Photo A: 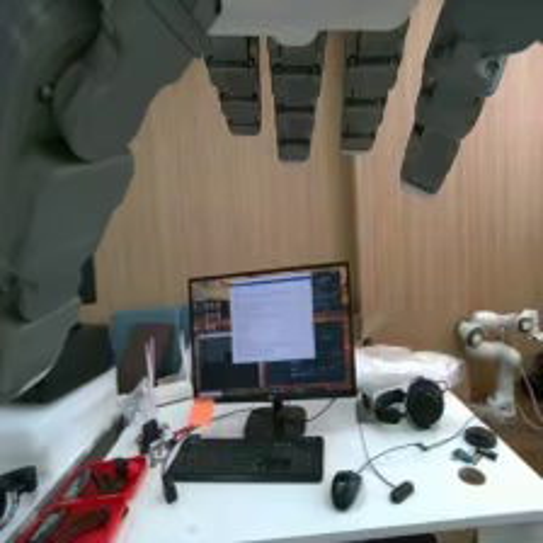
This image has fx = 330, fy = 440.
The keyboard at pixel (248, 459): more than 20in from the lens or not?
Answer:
Yep.
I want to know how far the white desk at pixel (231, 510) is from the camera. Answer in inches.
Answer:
31.2in or so.
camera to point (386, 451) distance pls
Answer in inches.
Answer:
The camera is 36.0in from point (386, 451).
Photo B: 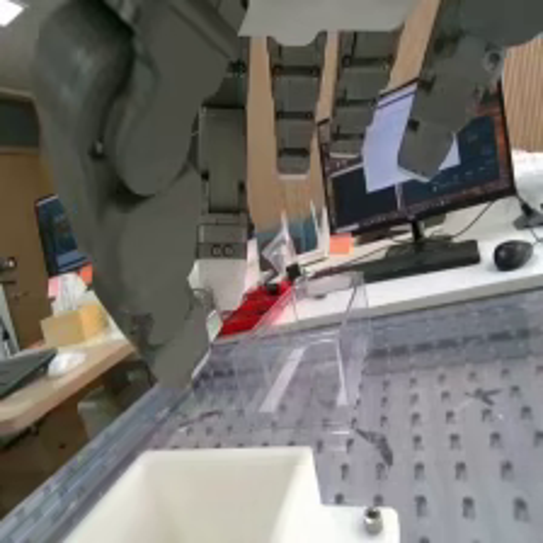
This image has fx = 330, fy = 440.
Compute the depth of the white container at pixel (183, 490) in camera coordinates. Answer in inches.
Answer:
7.5in, roughly.
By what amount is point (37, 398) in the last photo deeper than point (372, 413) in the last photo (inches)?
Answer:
By about 18.8in.
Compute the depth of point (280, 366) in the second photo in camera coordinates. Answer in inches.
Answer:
Somewhere near 11.4in.
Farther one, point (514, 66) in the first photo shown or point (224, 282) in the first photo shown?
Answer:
I think point (514, 66) in the first photo shown.
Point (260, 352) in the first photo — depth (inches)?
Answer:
Point (260, 352) in the first photo sits about 42.5in away.
